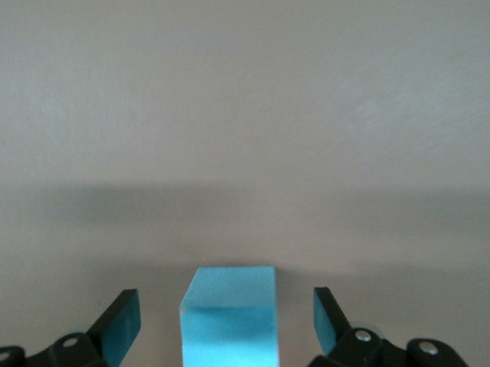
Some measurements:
**Estimate the straight-line distance from the gripper tips to the light blue block at 228,315.**
about 0.5 inches

